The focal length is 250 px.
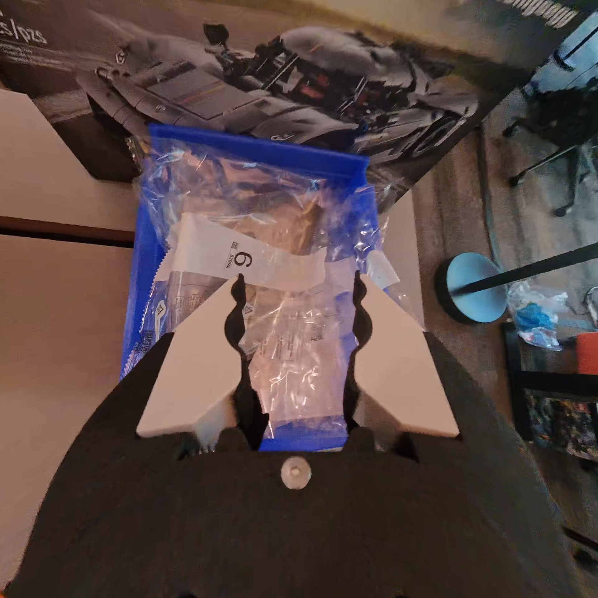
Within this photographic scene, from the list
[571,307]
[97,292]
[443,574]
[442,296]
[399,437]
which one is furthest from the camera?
[571,307]

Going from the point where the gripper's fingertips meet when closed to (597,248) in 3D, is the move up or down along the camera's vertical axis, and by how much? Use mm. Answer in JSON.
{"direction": "up", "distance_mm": 154}

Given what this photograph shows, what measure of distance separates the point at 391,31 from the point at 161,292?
23.4cm

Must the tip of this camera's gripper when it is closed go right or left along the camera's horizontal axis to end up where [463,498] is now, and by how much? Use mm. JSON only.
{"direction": "right", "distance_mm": 30}

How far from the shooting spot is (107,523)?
0.043 m

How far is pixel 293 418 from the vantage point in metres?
0.236

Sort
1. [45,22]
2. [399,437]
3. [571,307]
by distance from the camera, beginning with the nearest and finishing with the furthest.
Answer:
[399,437]
[45,22]
[571,307]

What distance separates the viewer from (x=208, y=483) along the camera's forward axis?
4.7 centimetres

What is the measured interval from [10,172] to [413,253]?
1.663 ft

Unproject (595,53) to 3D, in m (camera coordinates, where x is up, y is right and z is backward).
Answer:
(2.120, 2.555, -2.163)

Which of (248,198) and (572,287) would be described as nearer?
(248,198)

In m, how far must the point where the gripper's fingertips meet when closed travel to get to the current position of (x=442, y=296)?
1.331

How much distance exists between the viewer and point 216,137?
0.760 ft

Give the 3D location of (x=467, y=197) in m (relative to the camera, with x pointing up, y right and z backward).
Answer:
(0.594, 0.993, -1.475)

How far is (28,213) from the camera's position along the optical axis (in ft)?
0.885

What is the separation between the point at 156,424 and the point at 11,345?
0.301 m

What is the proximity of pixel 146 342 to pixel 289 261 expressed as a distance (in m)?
0.143

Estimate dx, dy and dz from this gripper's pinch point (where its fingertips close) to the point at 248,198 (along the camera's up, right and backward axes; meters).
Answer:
(0.081, -0.049, -0.088)

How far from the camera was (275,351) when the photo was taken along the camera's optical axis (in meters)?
0.239

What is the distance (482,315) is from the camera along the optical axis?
1.244m

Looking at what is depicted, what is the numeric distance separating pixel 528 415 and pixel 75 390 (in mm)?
1659

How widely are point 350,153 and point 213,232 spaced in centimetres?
17.4

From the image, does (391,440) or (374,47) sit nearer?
(391,440)

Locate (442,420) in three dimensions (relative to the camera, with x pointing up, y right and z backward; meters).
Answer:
(-0.030, 0.036, -0.063)

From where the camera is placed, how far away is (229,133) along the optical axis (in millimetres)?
235

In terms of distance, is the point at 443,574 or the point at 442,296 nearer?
the point at 443,574

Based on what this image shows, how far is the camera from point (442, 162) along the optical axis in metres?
1.481
